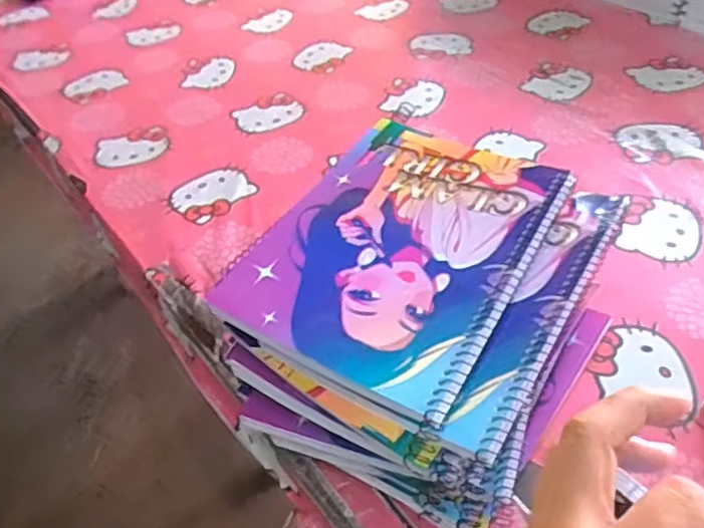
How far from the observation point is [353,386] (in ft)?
1.091

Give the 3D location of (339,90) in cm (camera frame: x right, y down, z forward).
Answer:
(-1.4, -20.6, 75.0)

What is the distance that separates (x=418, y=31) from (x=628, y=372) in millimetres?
586

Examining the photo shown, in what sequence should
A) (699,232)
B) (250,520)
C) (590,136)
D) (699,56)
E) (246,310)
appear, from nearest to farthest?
(246,310) → (699,232) → (590,136) → (699,56) → (250,520)

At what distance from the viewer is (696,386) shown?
0.405 metres

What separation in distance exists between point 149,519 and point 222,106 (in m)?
1.428

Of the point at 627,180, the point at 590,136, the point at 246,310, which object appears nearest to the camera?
the point at 246,310

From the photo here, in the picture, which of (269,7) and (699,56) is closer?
(699,56)

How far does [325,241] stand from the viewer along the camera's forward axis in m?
0.391

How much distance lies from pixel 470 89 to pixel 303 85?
203 mm

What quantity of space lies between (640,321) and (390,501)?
0.228 metres

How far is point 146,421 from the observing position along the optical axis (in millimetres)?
1665

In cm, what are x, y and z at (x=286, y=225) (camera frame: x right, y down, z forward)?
(-4.1, -2.4, 40.0)

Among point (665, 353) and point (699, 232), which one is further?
point (699, 232)

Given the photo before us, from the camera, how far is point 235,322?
0.364m

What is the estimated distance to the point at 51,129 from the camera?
0.745m

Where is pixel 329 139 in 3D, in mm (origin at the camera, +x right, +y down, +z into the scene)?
(-24, -136, 687)

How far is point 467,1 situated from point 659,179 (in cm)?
45.4

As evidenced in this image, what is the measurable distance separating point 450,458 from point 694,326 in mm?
240

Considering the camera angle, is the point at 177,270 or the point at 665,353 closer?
the point at 665,353

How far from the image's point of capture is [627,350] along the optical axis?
0.436m

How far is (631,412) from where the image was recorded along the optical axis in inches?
8.29

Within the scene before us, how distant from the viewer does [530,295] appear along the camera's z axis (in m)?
0.358
